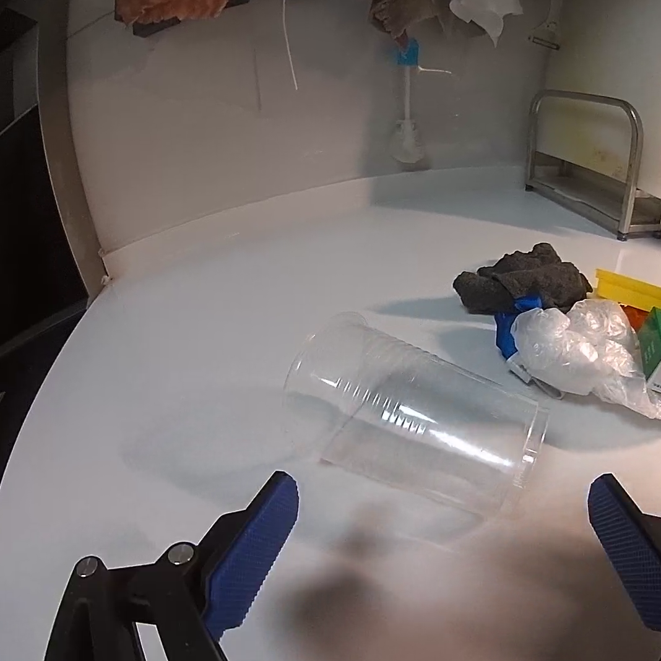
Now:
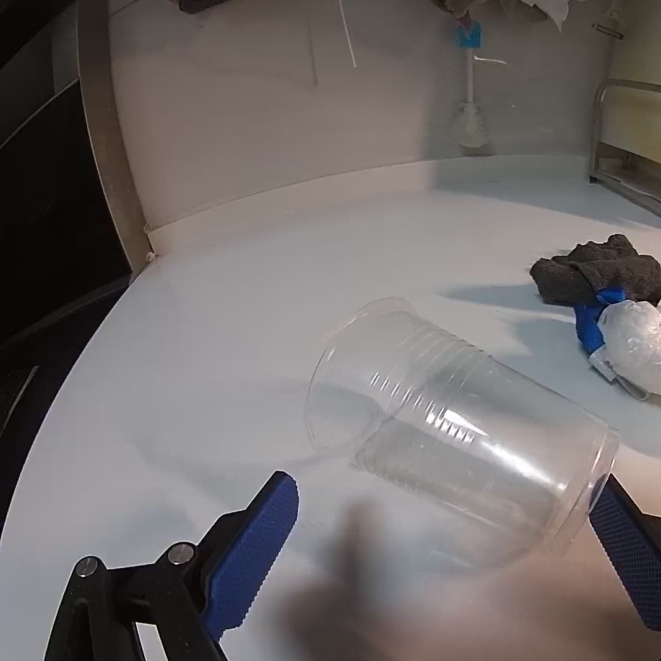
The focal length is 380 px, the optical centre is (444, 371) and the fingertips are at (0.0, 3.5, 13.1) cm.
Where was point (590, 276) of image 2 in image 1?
[509, 286]
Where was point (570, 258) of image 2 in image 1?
[495, 269]
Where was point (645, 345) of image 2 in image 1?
[550, 349]
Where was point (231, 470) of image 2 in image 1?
[214, 471]
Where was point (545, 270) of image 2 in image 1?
[466, 283]
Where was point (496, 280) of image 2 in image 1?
[425, 294]
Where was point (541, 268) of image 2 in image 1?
[462, 281]
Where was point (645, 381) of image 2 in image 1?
[556, 381]
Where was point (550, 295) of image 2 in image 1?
[473, 305]
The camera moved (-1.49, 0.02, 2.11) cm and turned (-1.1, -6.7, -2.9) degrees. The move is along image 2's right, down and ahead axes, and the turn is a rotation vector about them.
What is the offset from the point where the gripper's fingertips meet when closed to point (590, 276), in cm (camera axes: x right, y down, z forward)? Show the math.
In image 1: (509, 286)
Lens distortion: too large to triangulate
Estimated depth ≈ 21.6 cm
Right of the camera ≈ 9.0 cm
Down from the camera ≈ -5.8 cm
From the fingertips = (right, down, depth) − fingertips = (9.0, -5.8, 21.6) − (0.0, 3.5, 13.1) = (9.0, -9.3, 8.5) cm
Would the fingertips close on that exact spot? no
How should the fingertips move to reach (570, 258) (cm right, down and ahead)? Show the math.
In image 1: (495, 269)
Lens distortion: too large to triangulate
Estimated depth ≈ 27.0 cm
Right of the camera ≈ 9.7 cm
Down from the camera ≈ -8.7 cm
From the fingertips = (right, down, depth) − fingertips = (9.7, -8.7, 27.0) − (0.0, 3.5, 13.1) = (9.7, -12.2, 13.9) cm
Would the fingertips close on that exact spot? no
